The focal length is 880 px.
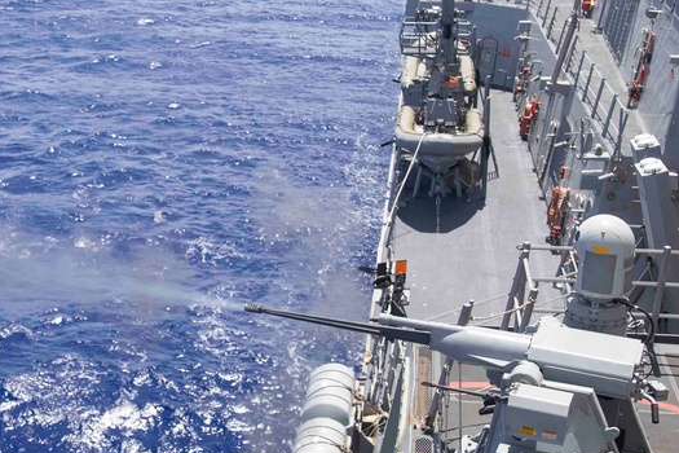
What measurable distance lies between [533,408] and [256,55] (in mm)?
44183

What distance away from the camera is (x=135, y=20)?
55.4m

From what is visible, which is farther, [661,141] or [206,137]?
[206,137]

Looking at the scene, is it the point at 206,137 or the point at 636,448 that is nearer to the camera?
the point at 636,448

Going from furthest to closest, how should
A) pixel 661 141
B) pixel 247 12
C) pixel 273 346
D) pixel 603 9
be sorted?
pixel 247 12, pixel 603 9, pixel 273 346, pixel 661 141

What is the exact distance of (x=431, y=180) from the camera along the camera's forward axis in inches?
966

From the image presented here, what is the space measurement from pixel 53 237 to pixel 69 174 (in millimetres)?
5330

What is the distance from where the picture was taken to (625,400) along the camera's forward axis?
730cm

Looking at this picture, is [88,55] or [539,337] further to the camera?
[88,55]

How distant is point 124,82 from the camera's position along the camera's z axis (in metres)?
43.5

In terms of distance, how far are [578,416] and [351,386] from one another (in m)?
7.79

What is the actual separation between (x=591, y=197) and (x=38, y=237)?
17525 mm

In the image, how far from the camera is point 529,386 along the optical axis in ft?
20.4

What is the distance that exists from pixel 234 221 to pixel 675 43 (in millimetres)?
15434

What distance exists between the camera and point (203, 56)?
4815 cm

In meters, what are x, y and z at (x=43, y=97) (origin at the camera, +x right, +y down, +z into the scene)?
(-13.58, -5.90, 40.46)

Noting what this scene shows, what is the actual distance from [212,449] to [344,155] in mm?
18260

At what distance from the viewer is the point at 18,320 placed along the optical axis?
23.0 m

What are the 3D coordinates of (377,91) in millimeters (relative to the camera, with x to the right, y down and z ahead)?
(1857, -6696, 43826)

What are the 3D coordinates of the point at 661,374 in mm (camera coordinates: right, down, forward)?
(3729, 1715, 10230)

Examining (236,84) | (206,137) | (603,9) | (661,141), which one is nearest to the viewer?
(661,141)

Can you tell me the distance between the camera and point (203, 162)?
34.2 metres

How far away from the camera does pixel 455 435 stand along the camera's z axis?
8.98 meters
